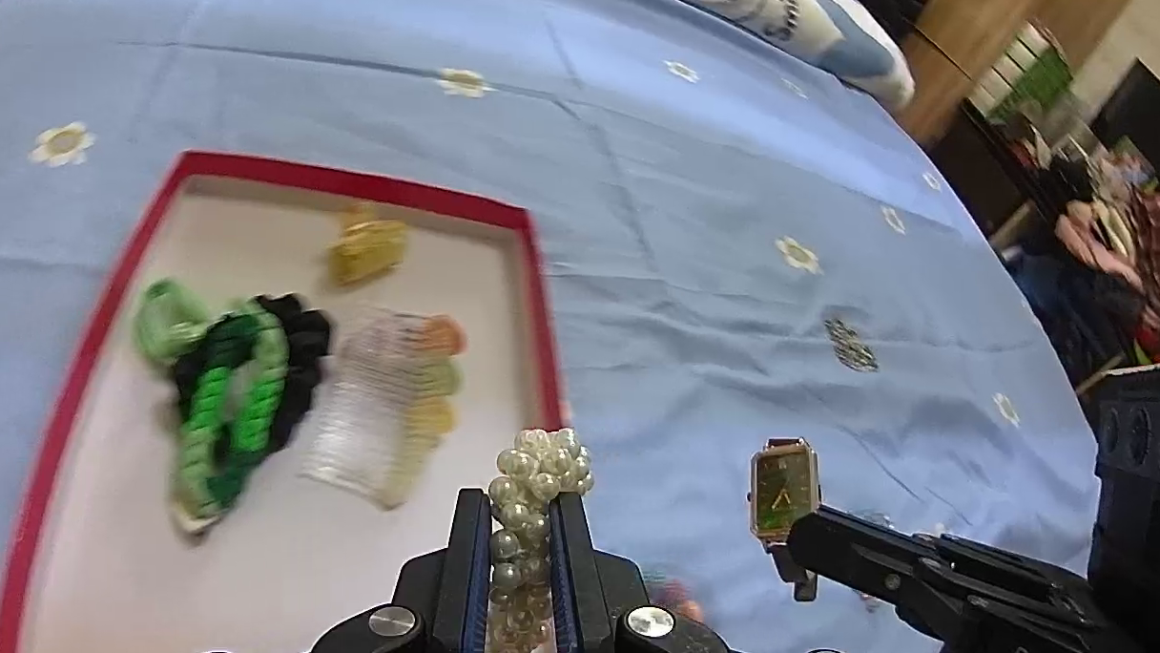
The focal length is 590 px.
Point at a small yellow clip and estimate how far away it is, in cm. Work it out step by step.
Pixel: (364, 247)
Edge pixels: (355, 288), (377, 218)
Apparent span = sqrt((377 - 355)**2 + (288 - 218)**2) = 73 px
Real span ~ 3.8 cm
Distance = focal length * real span / apparent span = 590 * 3.8 / 73 = 30.7 cm
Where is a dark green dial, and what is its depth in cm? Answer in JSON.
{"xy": [782, 495], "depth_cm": 19.2}
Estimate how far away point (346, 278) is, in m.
0.296
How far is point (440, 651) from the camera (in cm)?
7.7
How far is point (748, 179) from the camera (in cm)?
53.7
